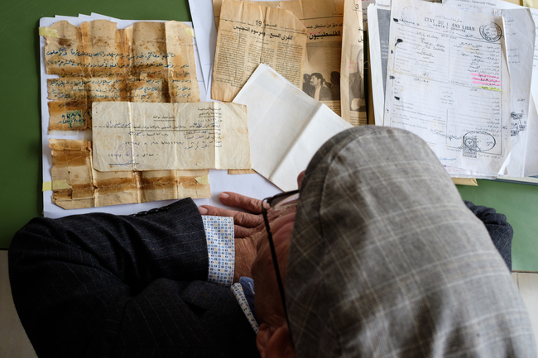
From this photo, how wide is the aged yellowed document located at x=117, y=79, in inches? 9.3 inches.
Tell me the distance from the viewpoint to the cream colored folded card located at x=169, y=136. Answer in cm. 64.2 centimetres.
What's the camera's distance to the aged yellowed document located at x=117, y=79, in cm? 64.6 centimetres.
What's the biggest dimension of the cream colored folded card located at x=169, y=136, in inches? 9.6 inches.
